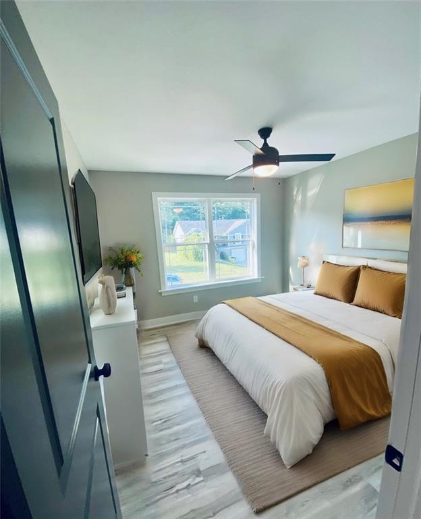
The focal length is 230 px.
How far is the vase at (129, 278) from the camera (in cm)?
321.9
